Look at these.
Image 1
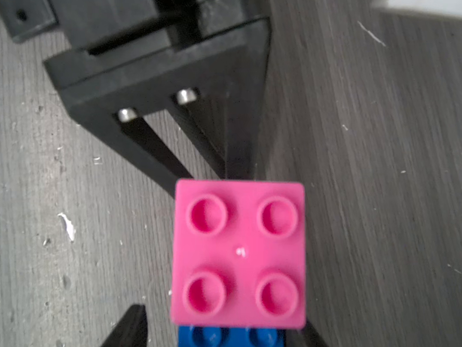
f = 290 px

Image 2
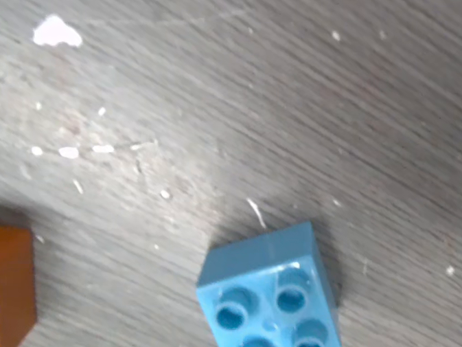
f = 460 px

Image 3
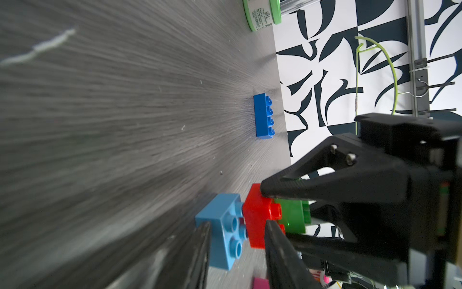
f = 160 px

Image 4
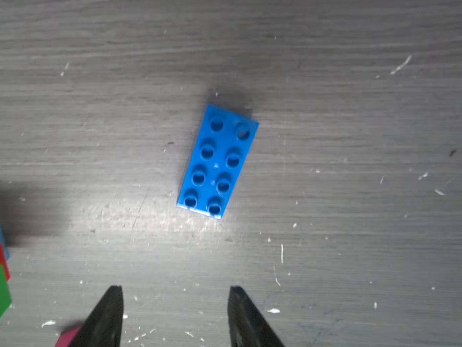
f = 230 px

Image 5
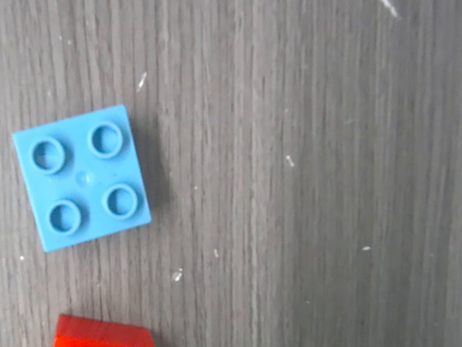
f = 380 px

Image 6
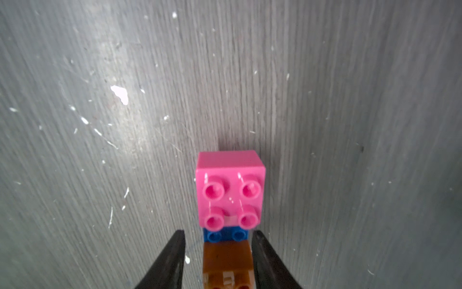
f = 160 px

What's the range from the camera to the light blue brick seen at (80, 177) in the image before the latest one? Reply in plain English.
The camera is separated from the light blue brick seen at (80, 177) in the image before the latest one by 9.9 cm.
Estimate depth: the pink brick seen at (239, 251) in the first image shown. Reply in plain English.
Relative to the camera, the pink brick seen at (239, 251) in the first image shown sits at a depth of 7.1 cm.
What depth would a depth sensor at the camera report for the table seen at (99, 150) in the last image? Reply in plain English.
The estimated depth of the table seen at (99, 150) in the last image from the camera is 10.5 cm.
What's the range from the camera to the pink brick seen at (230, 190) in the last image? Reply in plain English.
Looking through the camera, the pink brick seen at (230, 190) in the last image is about 7.4 cm away.
